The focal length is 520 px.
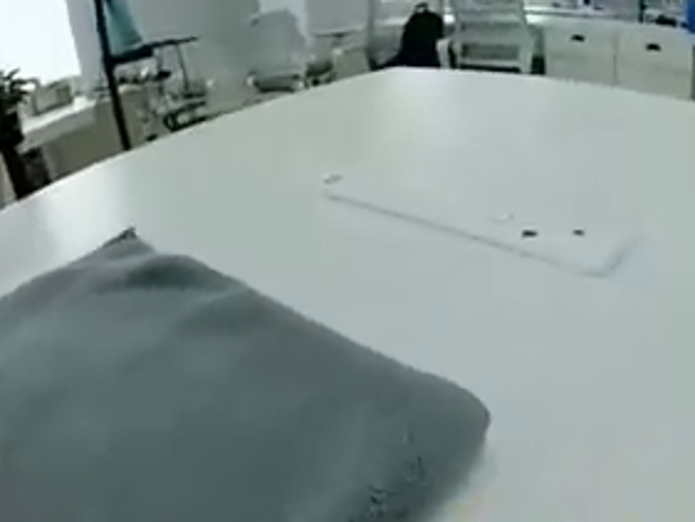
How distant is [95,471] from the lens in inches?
7.88

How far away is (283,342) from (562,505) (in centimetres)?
16.0

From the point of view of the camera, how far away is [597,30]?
86.54 inches

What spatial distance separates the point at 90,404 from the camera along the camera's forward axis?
242mm

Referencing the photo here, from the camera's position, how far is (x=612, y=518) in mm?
146

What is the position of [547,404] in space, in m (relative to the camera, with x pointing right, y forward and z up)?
(0.083, 0.199, -0.058)

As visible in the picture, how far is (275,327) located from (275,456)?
3.59 inches

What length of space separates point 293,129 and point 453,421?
577mm

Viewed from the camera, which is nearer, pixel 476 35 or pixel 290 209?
pixel 290 209

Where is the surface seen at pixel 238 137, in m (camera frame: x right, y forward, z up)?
(-0.153, 0.723, 0.178)

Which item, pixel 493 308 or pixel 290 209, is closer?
pixel 493 308

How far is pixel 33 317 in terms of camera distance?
34.3 centimetres

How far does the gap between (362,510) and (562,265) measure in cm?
19.6

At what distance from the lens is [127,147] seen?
1.914 m

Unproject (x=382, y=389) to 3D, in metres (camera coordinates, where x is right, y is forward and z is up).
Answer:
(0.015, 0.222, -0.056)

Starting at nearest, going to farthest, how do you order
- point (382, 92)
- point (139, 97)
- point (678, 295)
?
point (678, 295) → point (382, 92) → point (139, 97)

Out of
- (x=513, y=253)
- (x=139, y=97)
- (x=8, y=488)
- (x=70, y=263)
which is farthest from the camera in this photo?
(x=139, y=97)

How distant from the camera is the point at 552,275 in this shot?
28.6cm

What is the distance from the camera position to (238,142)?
69.0 cm

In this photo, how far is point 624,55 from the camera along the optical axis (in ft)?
6.979

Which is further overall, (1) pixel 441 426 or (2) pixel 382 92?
(2) pixel 382 92

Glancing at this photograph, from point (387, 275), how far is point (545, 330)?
10.4cm

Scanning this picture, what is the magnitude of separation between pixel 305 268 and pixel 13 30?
4.686 metres
